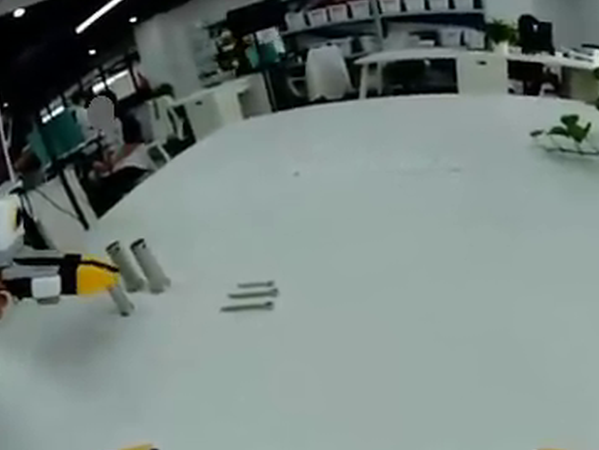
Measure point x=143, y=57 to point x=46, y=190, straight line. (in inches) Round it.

187 in.

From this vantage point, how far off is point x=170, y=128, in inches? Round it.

140 in.

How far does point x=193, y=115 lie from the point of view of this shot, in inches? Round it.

138 in.

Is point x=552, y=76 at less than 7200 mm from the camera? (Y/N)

Y.

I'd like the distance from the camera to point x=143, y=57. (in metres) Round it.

5.47 m.

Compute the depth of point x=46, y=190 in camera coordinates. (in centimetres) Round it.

184 cm.

